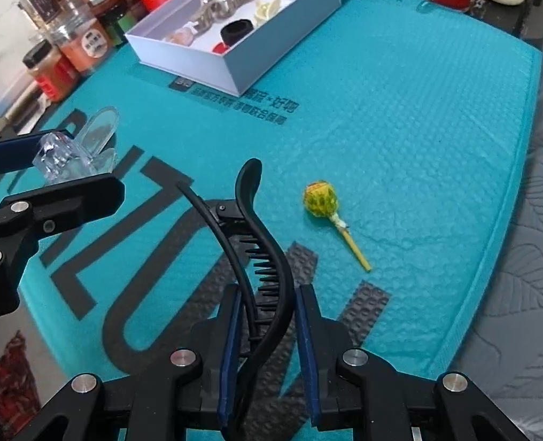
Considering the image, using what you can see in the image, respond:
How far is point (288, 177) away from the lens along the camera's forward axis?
0.282 meters

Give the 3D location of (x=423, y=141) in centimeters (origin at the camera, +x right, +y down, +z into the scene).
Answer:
(13.5, -6.9, 26.4)

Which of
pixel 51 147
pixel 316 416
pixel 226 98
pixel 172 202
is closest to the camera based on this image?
pixel 316 416

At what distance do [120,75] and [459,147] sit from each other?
47.7 centimetres

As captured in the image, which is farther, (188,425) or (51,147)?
(51,147)

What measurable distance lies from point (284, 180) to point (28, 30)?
65.9 cm

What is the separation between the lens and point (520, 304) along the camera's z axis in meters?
0.269

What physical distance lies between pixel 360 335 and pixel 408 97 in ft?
0.743

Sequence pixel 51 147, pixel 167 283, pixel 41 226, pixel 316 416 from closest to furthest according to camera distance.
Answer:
pixel 316 416 < pixel 41 226 < pixel 51 147 < pixel 167 283

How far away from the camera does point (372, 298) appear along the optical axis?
8.66 inches

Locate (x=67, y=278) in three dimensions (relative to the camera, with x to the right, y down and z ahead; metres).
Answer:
(-0.210, 0.062, 0.289)

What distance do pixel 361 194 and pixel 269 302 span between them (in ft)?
0.548

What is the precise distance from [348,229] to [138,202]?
0.204m

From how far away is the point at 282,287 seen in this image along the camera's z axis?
11.5cm

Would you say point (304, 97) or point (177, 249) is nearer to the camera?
point (177, 249)

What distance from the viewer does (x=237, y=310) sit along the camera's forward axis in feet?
0.336

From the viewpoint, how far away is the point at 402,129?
27.5cm

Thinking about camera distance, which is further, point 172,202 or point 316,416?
point 172,202

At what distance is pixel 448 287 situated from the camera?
0.206 metres

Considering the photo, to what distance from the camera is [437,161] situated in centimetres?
25.2

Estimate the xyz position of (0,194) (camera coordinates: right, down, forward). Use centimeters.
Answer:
(-43.8, -3.7, 39.9)

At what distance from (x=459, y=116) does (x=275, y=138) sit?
0.181 metres

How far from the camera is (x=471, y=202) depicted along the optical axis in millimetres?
227
